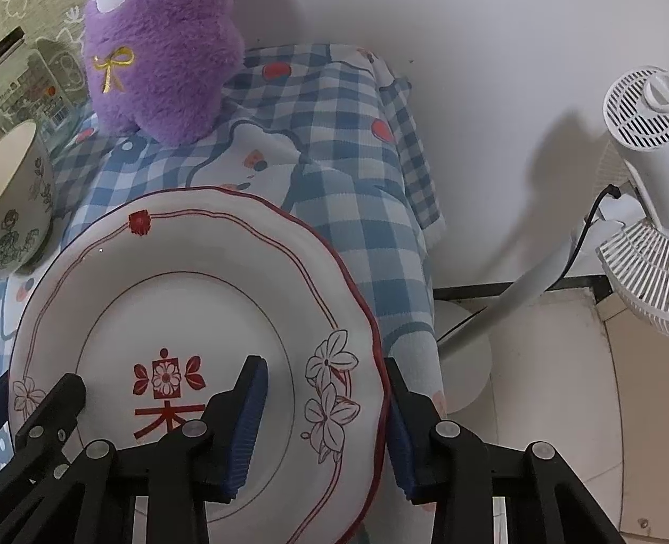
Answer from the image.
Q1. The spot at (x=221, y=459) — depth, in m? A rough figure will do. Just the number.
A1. 0.07

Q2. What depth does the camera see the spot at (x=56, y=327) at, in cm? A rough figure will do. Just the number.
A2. 12

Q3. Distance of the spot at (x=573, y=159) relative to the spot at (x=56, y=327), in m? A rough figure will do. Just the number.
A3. 0.60

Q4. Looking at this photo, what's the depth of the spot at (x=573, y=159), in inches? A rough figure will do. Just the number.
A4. 15

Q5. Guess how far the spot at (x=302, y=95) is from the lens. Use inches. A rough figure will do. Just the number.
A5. 8

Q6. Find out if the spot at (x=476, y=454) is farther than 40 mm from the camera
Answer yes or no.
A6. Yes.

